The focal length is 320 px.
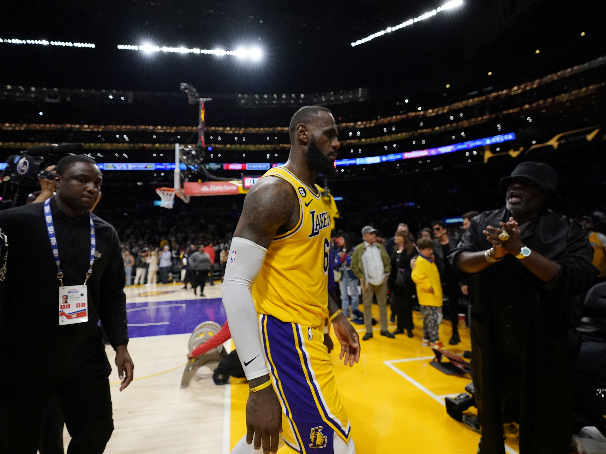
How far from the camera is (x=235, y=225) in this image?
88.5 ft

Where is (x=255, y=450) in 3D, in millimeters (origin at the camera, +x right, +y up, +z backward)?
(-247, -1150, -1628)

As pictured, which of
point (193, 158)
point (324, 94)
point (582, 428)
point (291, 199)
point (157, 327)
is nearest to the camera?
point (291, 199)

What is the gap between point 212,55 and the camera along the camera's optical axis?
2140cm

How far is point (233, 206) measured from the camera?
29613mm

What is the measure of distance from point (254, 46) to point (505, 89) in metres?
18.6

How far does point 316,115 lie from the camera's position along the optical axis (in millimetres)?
1712

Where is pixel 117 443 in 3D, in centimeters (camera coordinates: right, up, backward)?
(-179, -208, -302)

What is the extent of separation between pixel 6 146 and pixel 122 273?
33.3 m

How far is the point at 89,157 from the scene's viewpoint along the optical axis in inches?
87.9

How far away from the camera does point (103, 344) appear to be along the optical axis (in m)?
2.05

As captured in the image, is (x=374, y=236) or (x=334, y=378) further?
(x=374, y=236)

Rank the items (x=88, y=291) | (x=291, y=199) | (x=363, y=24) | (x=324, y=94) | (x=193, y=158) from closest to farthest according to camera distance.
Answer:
(x=291, y=199)
(x=88, y=291)
(x=193, y=158)
(x=363, y=24)
(x=324, y=94)

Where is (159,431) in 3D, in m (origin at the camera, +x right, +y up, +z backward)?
(-1.47, -2.10, -3.23)

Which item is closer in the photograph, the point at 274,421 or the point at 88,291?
the point at 274,421

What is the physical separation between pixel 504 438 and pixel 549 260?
1.38 meters

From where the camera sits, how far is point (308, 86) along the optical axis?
2705cm

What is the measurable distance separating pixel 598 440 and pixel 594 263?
4.08 meters

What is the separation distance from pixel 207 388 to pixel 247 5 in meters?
16.0

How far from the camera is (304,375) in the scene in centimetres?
142

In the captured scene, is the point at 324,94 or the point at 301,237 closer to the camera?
the point at 301,237

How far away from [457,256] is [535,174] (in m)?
0.76

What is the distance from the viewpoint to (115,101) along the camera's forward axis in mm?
28409
